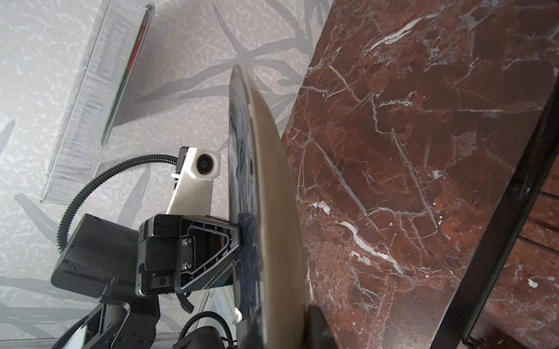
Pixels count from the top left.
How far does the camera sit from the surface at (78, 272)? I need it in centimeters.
27.4 cm
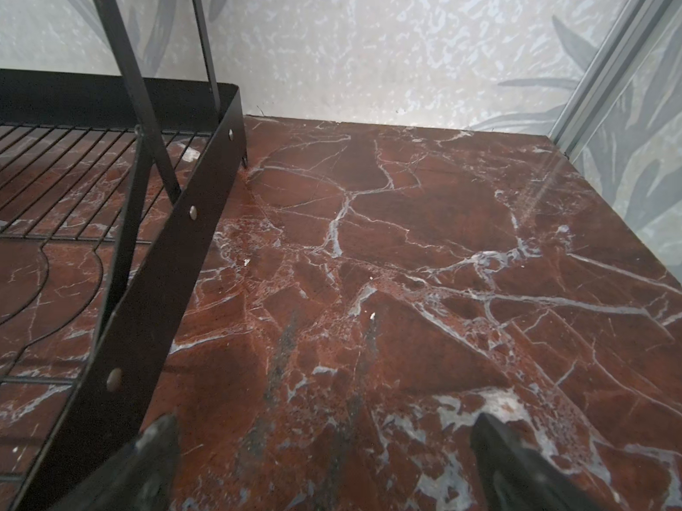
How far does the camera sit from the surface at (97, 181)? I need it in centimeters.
27.1 cm
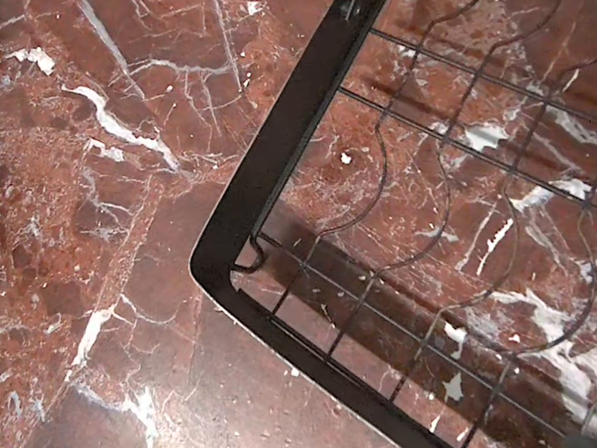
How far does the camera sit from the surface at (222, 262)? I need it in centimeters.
32.6 cm
